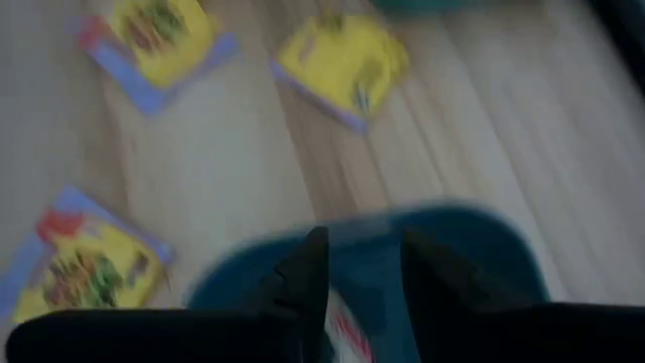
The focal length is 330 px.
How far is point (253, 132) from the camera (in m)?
0.223
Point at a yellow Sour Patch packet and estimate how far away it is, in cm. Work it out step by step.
Position in the image: (341, 58)
Edge pixels: (300, 29), (387, 90)
Apparent size = sqrt((387 - 300)^2 + (90 - 29)^2) = 106 px
True size ≈ 7.9 cm
Depth = focal length * true size / apparent size = 330 * 7.9 / 106 = 24.6 cm
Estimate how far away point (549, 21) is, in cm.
26.9
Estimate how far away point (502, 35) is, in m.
0.261
